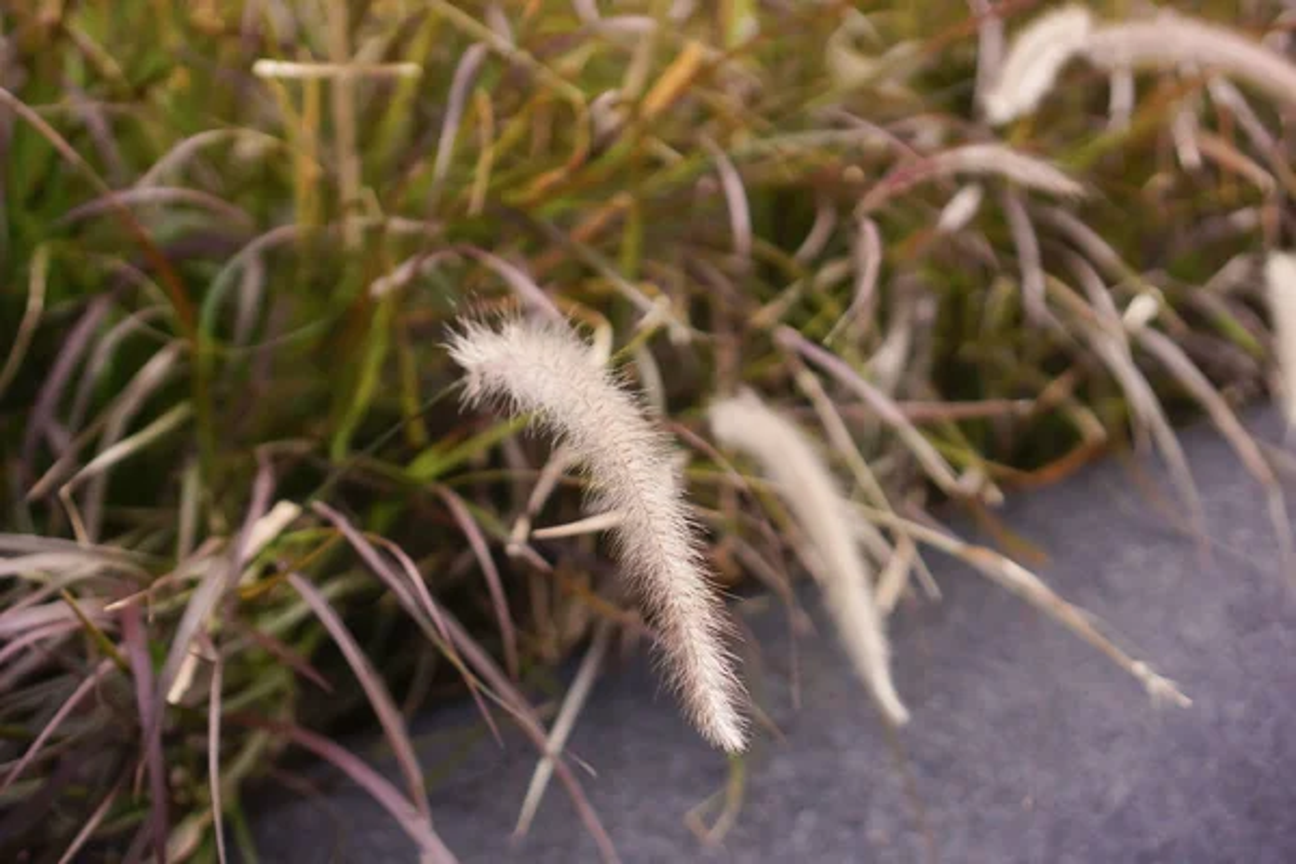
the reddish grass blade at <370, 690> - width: 0.5 cm
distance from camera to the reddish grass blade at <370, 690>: 44.4 cm
